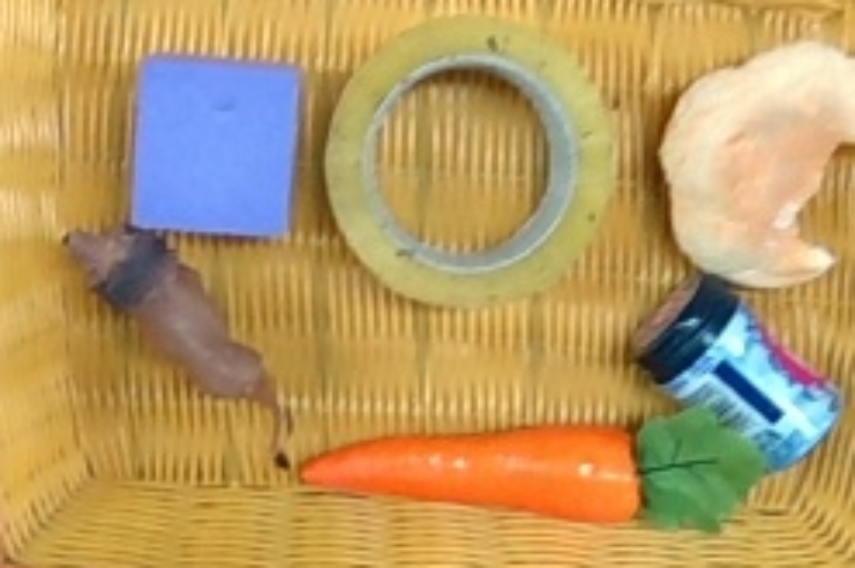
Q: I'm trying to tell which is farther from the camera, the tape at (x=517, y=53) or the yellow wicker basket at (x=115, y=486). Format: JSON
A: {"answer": "yellow wicker basket"}
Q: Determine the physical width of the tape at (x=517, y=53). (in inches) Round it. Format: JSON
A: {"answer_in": 4}
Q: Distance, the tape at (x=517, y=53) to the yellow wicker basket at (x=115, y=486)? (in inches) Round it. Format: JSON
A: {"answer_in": 10}
